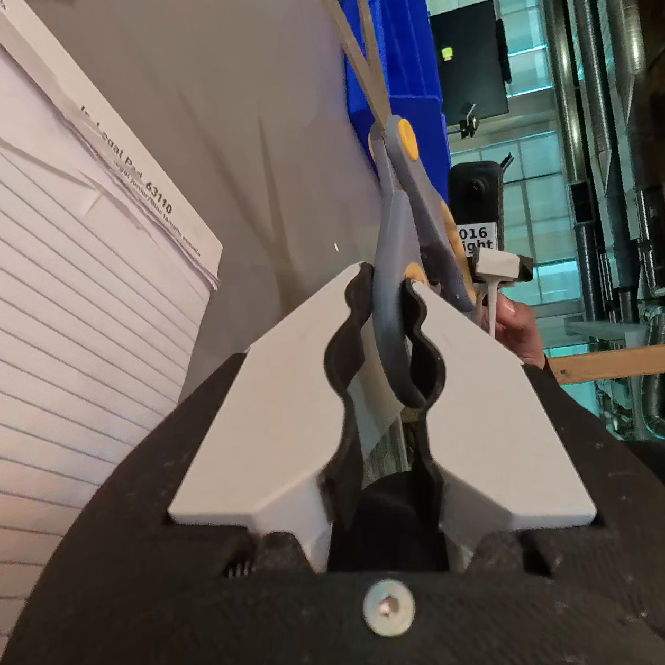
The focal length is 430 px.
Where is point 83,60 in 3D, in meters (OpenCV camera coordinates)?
(-0.078, -0.088, 0.148)

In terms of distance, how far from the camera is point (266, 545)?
0.206 ft

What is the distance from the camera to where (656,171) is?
3.956 m

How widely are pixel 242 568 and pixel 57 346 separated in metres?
0.088

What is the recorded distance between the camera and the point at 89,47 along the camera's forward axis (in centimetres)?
15.1

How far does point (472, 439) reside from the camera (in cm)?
7.4

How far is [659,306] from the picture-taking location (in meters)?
3.673

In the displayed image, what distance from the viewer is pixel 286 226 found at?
280 millimetres

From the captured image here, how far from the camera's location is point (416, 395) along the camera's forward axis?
13.5 cm

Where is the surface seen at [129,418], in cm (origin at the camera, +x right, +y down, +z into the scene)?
(-5.9, 2.6, 14.1)

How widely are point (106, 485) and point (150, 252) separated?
101 mm

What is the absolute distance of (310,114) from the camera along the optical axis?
353 mm

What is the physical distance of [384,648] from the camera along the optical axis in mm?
48

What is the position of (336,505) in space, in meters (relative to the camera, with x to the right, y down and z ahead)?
(0.002, 0.029, 0.074)
